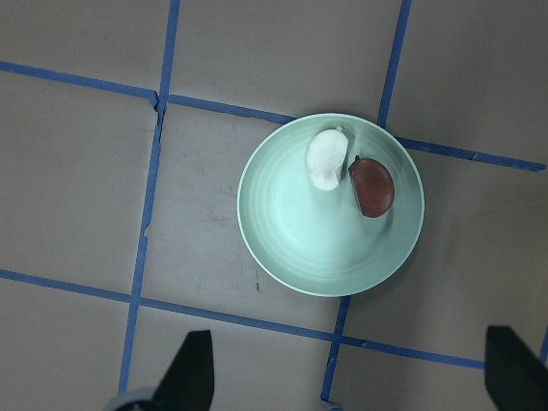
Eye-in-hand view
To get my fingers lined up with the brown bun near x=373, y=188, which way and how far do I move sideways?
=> Right 1.9 inches.
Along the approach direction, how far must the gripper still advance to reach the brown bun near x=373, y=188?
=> 11.9 inches.
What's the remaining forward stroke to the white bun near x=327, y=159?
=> 12.0 inches.
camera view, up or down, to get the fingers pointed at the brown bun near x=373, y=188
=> Up.
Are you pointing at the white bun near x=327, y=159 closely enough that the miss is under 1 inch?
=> No.
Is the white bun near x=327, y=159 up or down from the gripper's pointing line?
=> Up.
